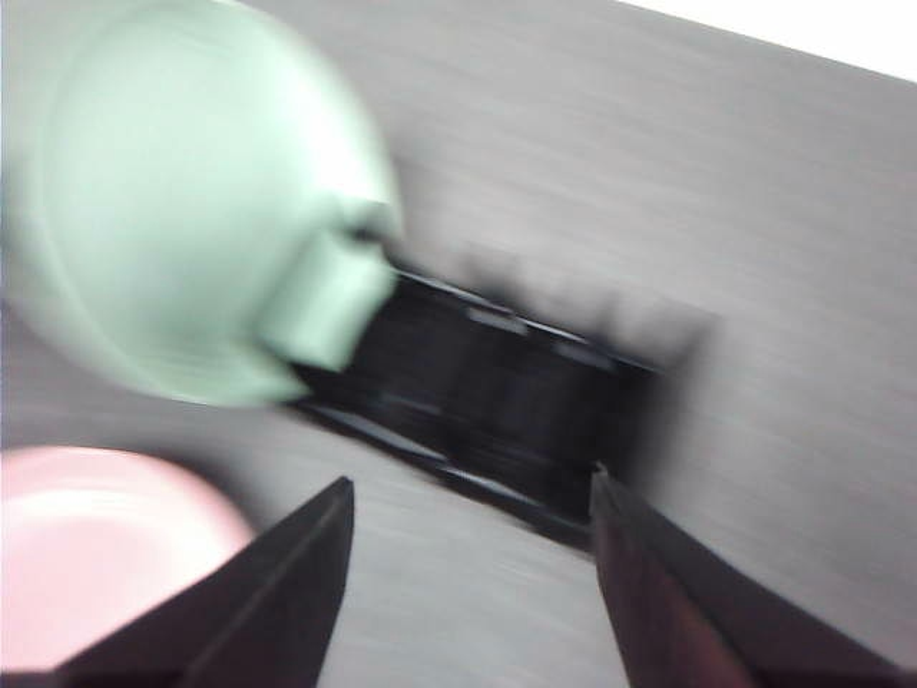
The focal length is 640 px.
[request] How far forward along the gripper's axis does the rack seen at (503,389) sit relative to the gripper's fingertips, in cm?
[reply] Approx. 22.6 centimeters.
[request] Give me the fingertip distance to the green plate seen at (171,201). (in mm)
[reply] About 278 millimeters.
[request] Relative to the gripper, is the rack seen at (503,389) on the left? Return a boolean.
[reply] false
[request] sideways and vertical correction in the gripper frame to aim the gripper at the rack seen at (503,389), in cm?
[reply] Right: 1.9 centimeters, down: 8.5 centimeters.
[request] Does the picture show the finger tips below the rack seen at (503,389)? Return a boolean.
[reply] True.
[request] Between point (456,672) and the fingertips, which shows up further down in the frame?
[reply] Point (456,672).
